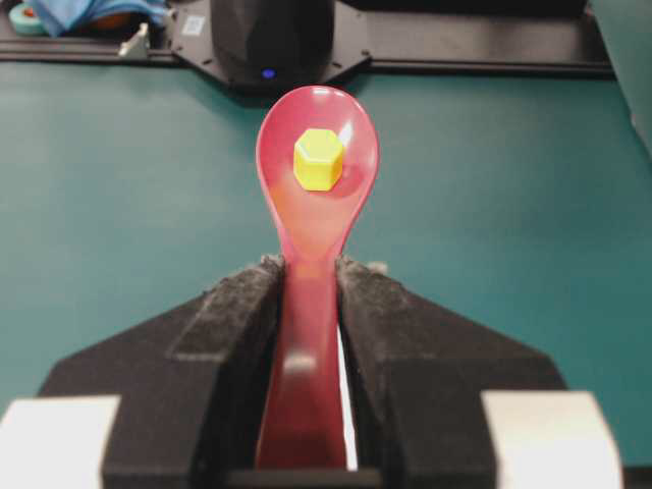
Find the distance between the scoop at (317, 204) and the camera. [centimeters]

around 19 centimeters

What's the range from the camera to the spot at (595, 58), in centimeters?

around 76 centimeters

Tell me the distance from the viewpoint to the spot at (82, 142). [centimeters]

around 58 centimeters

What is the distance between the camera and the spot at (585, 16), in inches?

around 33 inches

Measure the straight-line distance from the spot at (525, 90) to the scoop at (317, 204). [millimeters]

around 578 millimeters

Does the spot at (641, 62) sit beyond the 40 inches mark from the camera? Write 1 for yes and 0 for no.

0

